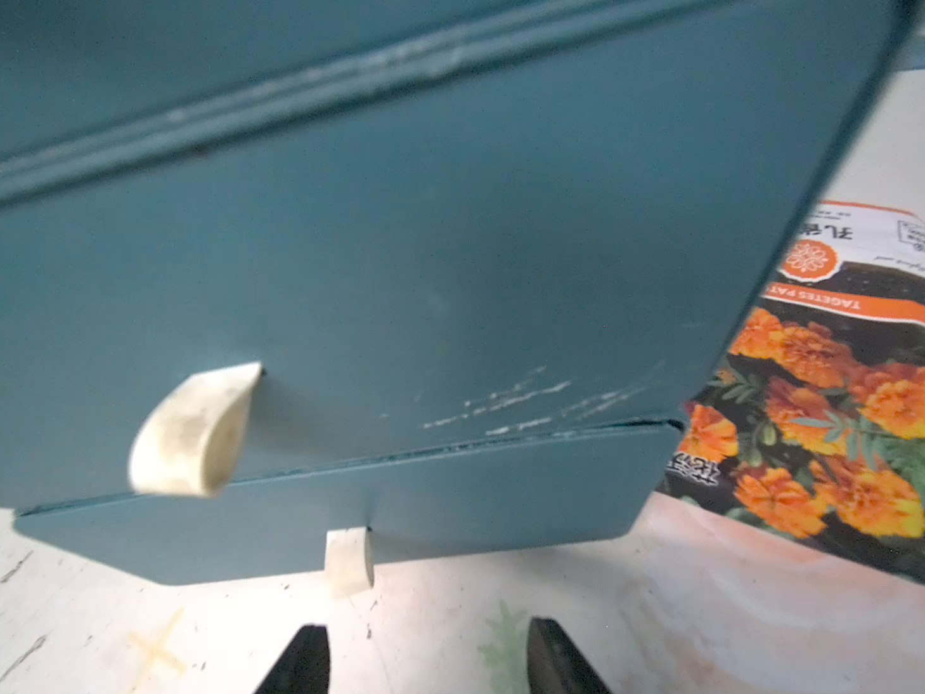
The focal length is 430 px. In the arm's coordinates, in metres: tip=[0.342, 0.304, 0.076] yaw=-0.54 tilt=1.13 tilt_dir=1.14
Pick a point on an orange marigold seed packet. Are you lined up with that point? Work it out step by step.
Orange marigold seed packet: pixel (855, 429)
Where the gripper would land if lowered vertically: (458, 675)
Error right in the image ≈ 0.152 m
Error up in the image ≈ 0.071 m
Image right, in the arm's axes = (cos(yaw), sin(yaw)) = (cos(-0.54), sin(-0.54)) = (0.858, -0.514)
Image up, in the arm's axes = (-sin(yaw), cos(yaw)) = (0.514, 0.858)
Move = error right × image right + error up × image up = 0.152 × (0.858, -0.514) + 0.071 × (0.514, 0.858) = (0.167, -0.017) m
Target = tip + move = (0.342, 0.304) + (0.167, -0.017) = (0.509, 0.287) m
Distance to move = √(0.167² + (-0.017)²) = 0.168 m
Lined up (within 0.02 m)? 0.168 ≥ 0.02, so no
